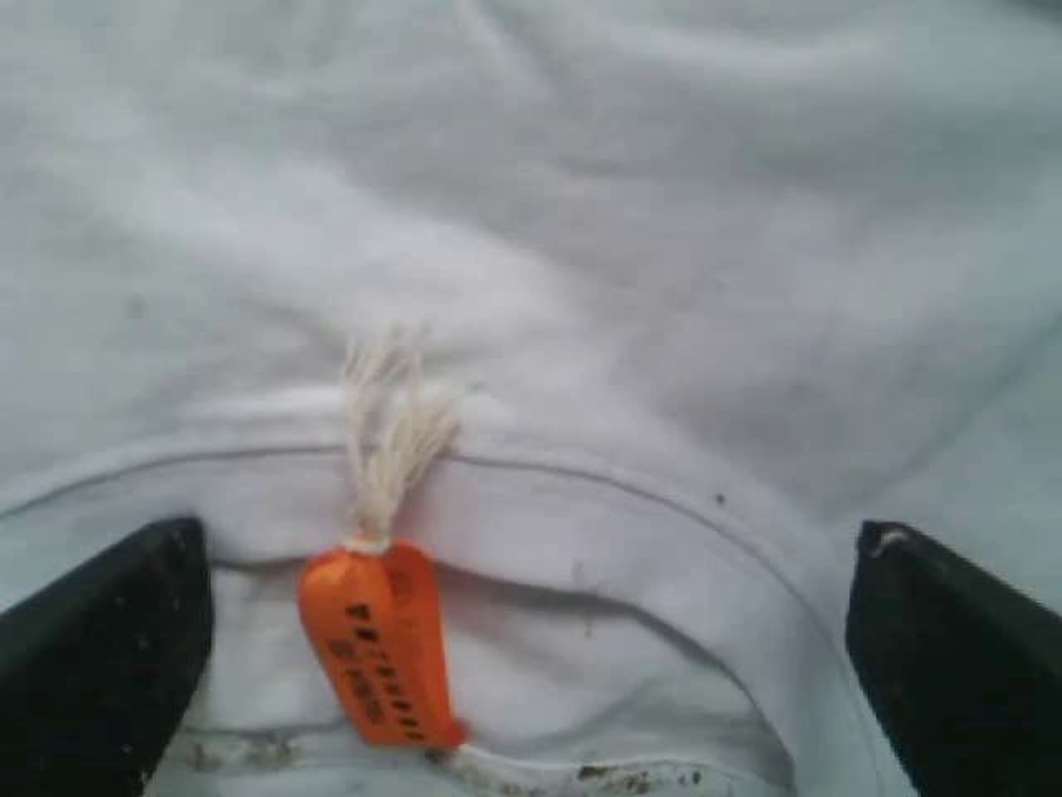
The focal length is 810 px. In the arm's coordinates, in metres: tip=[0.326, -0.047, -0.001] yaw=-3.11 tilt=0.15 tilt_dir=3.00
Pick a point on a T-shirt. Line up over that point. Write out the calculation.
T-shirt: pixel (720, 253)
Where the gripper would land: (527, 532)
Error right in the picture ~ 0.029 m
Error up in the picture ~ 0.045 m
Picture right, in the arm's axes = (cos(yaw), sin(yaw)) = (cos(-3.11), sin(-3.11)) = (-1.000, -0.032)
Picture up, in the arm's axes = (-sin(yaw), cos(yaw)) = (0.032, -1.000)
Move = error right * picture right + error up * picture up = 0.029 * (-1.000, -0.032) + 0.045 * (0.032, -1.000) = (-0.028, -0.046) m
Goal = tip + move = (0.326, -0.047) + (-0.028, -0.046) = (0.298, -0.093) m
Length of the move = sqrt((-0.028)**2 + (-0.046)**2) = 0.054 m
Lined up before the move (within 0.02 m)? 0.054 >= 0.02, so no
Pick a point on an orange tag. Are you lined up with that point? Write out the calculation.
Orange tag: pixel (370, 606)
Where the gripper would land: (527, 532)
Error right in the picture ~ -0.023 m
Error up in the picture ~ 0.005 m (measured in the arm's xy plane; from this camera angle, the point appears below the landing spot)
Picture right, in the arm's axes = (cos(yaw), sin(yaw)) = (cos(-3.11), sin(-3.11)) = (-1.000, -0.032)
Picture up, in the arm's axes = (-sin(yaw), cos(yaw)) = (0.032, -1.000)
Move = error right * picture right + error up * picture up = -0.023 * (-1.000, -0.032) + 0.005 * (0.032, -1.000) = (0.023, -0.004) m
Goal = tip + move = (0.326, -0.047) + (0.023, -0.004) = (0.349, -0.051) m
Length of the move = sqrt(0.023**2 + (-0.004)**2) = 0.023 m
Lined up (within 0.02 m)? 0.023 >= 0.02, so no
